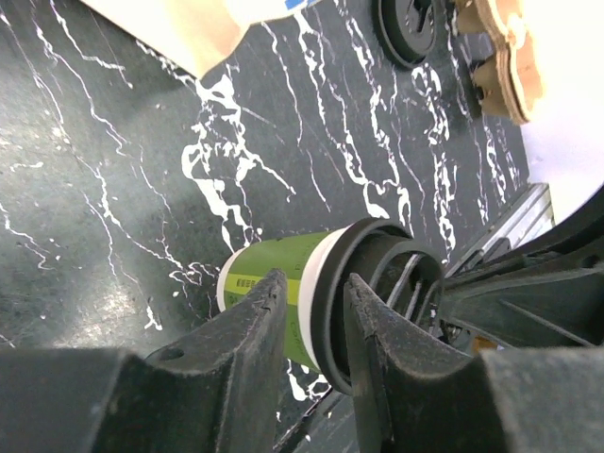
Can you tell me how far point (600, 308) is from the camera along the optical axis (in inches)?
7.51

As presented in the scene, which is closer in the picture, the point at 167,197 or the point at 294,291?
the point at 294,291

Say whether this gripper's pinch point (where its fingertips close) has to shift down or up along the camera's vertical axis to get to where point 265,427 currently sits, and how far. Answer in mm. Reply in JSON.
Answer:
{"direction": "down", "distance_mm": 32}

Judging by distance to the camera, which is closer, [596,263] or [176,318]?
[596,263]

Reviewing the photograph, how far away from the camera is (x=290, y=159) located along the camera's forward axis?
30.9cm

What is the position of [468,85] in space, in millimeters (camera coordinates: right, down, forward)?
(209, -177, 503)

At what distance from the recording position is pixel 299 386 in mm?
310

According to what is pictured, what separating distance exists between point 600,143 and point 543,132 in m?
0.082

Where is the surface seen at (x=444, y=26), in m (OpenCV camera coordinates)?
(0.165, -0.231, 0.465)

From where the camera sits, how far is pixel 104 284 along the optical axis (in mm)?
222

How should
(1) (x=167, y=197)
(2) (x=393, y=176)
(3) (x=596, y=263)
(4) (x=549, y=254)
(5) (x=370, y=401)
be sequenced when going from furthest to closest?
(2) (x=393, y=176) → (1) (x=167, y=197) → (4) (x=549, y=254) → (3) (x=596, y=263) → (5) (x=370, y=401)

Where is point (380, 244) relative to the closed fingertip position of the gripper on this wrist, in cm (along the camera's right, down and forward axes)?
(3.2, -1.1, 3.5)

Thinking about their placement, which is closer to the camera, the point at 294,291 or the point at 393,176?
the point at 294,291

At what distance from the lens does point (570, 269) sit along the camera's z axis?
7.30 inches

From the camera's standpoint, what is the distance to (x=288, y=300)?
187 mm

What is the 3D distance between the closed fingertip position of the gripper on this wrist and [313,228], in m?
0.175

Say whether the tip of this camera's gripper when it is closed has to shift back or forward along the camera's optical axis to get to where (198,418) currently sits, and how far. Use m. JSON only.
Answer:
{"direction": "back", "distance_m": 0.096}

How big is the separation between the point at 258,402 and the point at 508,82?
19.47 inches

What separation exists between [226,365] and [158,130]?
0.683 ft

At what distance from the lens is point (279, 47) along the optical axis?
30.5 centimetres

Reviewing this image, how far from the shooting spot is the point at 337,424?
0.339 meters

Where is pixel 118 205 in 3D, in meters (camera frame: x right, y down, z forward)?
(-0.101, -0.012, 0.228)

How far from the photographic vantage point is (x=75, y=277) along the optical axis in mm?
213

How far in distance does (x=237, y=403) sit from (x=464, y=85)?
1.700ft

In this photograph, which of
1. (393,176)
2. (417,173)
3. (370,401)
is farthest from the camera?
(417,173)

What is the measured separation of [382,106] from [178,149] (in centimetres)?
21.3

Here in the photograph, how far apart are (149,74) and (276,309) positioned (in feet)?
0.602
